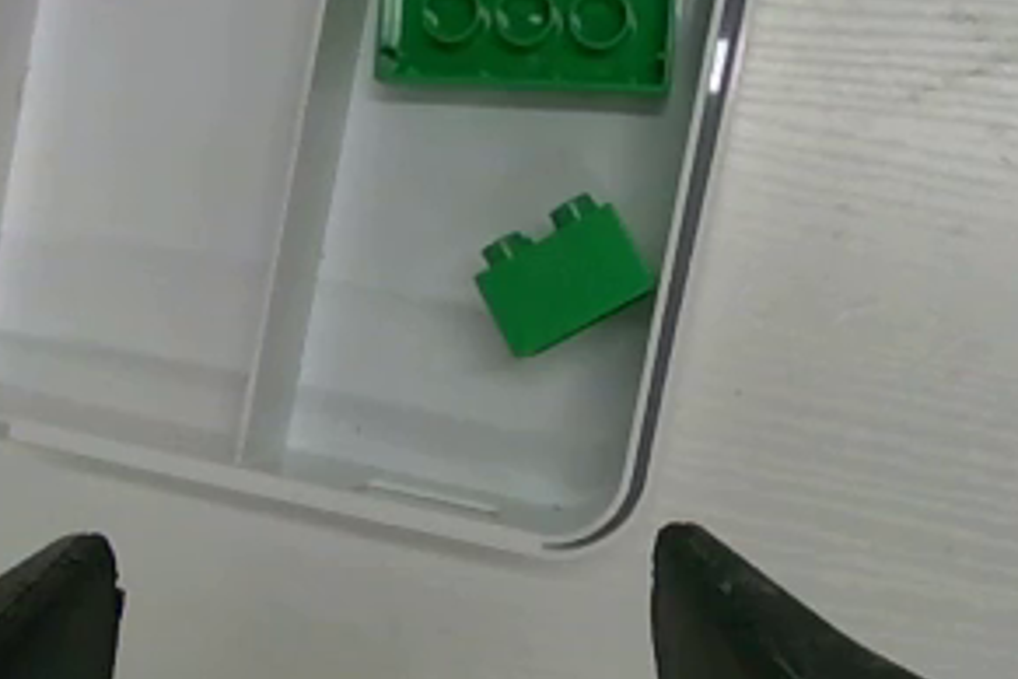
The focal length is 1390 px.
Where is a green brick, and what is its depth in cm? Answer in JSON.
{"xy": [568, 19], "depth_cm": 29.6}
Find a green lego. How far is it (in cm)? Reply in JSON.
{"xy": [550, 285], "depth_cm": 27.6}
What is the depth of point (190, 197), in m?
0.322
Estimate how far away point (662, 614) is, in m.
0.139
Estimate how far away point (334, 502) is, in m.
0.283
